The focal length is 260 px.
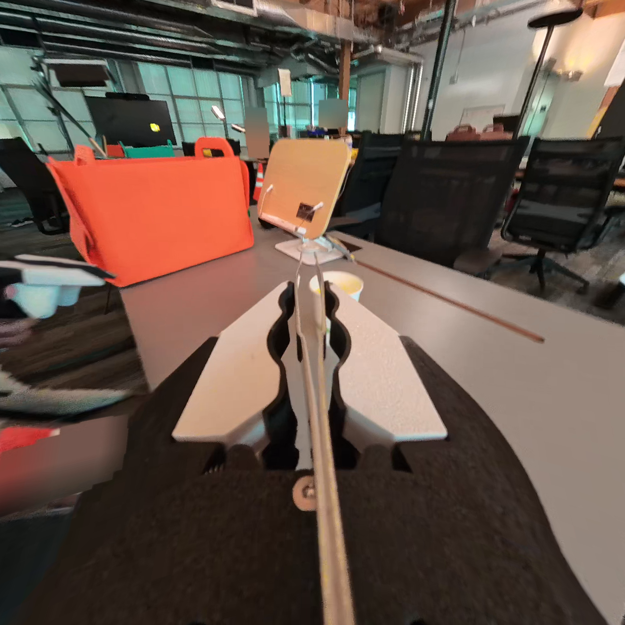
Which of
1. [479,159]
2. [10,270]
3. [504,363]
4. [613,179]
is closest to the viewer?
[10,270]

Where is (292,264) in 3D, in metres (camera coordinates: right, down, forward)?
(-0.059, -0.142, 0.778)

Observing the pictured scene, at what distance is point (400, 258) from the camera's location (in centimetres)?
80.1

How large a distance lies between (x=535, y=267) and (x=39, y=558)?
283.6 cm

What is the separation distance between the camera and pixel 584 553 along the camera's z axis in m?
0.230

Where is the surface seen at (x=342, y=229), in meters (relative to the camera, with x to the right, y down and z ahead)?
(0.129, -0.352, 1.113)

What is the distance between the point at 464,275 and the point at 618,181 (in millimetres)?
1644

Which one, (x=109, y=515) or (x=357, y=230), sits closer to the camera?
(x=109, y=515)

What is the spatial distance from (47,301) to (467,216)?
1149mm

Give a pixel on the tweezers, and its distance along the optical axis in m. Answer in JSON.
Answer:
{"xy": [325, 443], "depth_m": 0.062}

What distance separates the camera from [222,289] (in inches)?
25.70

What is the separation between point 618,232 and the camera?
3.132 meters

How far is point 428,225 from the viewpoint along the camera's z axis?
3.502ft

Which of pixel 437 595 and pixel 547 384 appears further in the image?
pixel 547 384

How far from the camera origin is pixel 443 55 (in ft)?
4.689

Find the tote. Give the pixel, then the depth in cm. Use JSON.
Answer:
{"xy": [152, 210], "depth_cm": 62.5}

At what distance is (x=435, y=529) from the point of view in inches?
1.77

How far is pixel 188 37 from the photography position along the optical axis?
4.989 m

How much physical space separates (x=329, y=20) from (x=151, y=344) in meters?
6.906
